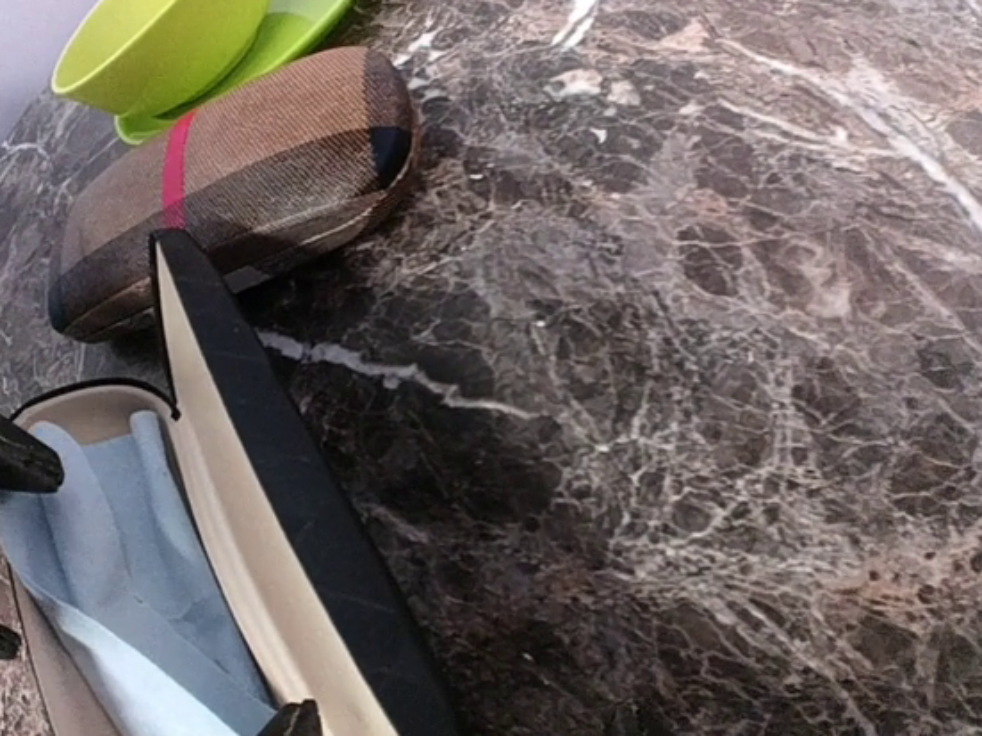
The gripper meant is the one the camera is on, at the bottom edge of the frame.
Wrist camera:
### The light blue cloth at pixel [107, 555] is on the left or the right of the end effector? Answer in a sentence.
Relative to the gripper, the light blue cloth at pixel [107, 555] is on the left.

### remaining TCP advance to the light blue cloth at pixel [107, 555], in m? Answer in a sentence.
Projected onto the approach axis, the distance from the fingertips to the light blue cloth at pixel [107, 555] comes to 0.048 m.

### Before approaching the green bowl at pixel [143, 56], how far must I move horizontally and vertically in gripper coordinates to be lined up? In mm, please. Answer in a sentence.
Move the gripper 120 mm to the left and 134 mm up.

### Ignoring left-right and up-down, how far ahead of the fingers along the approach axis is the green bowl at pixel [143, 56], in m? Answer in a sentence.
The green bowl at pixel [143, 56] lies ahead of the gripper tips, along the gripper axis, by 0.158 m.

